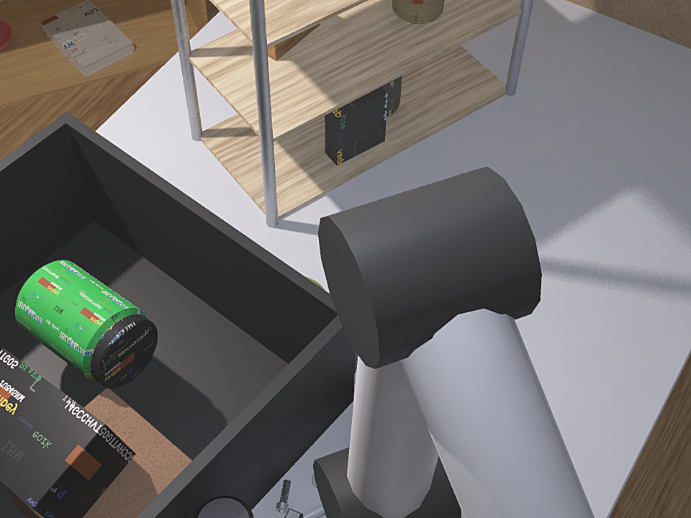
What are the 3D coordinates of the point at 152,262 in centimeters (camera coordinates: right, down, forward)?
(-22.2, 0.4, 122.9)

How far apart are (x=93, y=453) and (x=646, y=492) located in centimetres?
113.4

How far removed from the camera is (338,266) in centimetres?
57.1

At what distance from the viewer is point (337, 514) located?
83.3 centimetres

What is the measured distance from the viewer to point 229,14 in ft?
3.53

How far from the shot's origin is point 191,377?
114.4 cm

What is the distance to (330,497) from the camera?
83.8 cm

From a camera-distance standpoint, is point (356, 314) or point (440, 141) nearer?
point (356, 314)

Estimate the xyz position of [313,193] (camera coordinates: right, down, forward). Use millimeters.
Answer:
(-39, -79, 1293)

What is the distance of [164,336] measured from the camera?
3.851 feet

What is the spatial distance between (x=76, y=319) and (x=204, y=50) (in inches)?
14.92

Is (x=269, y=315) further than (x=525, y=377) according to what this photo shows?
Yes

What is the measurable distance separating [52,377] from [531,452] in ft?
2.34

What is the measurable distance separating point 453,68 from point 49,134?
0.56 meters

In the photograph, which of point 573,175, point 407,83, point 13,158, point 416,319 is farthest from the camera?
point 407,83

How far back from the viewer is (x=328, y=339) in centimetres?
97.8

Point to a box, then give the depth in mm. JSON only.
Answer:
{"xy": [356, 126], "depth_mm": 1286}

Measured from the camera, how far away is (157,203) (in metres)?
1.11
